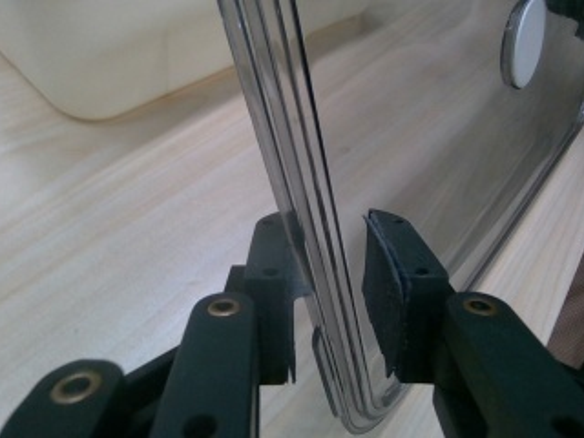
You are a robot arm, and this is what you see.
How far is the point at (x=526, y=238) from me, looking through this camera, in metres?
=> Roughly 0.239 m.
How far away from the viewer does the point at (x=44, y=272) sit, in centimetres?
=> Roughly 17.0 cm.
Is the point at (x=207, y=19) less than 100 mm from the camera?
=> No.
